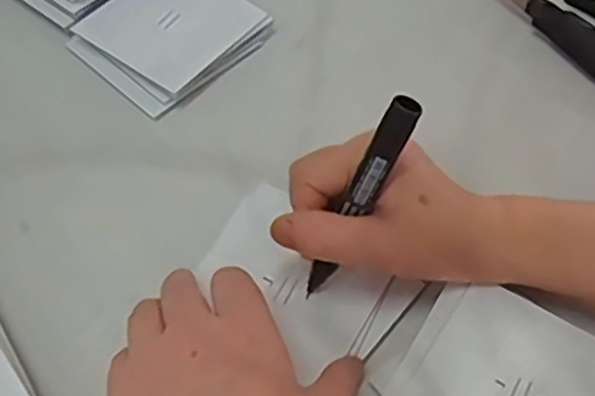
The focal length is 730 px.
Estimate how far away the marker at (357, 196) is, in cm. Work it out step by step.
Edges: (421, 105), (306, 296)
Actual span parallel to the image plane ≈ 10.3 cm
Apparent span = √((421 − 306)² + (296 − 105)²) = 223 px
Distance = focal length × actual span ÷ apparent span = 730 × 10.3 ÷ 223 = 33.7 cm
